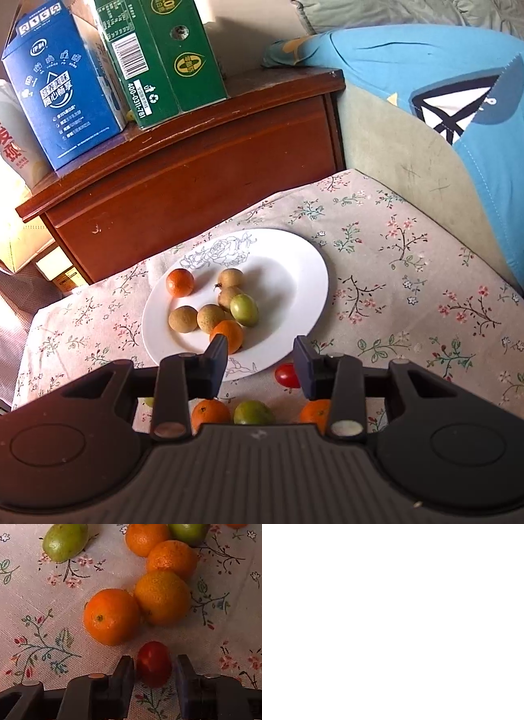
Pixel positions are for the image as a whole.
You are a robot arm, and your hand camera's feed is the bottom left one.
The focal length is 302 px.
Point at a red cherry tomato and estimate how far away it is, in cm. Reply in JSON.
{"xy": [154, 663], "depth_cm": 16.0}
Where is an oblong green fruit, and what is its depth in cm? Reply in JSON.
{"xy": [65, 538], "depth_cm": 19.7}
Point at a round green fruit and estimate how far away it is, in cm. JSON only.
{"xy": [189, 524], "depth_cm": 22.0}
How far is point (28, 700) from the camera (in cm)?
8.1
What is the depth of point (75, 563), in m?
0.212
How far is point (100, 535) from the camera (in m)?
0.229
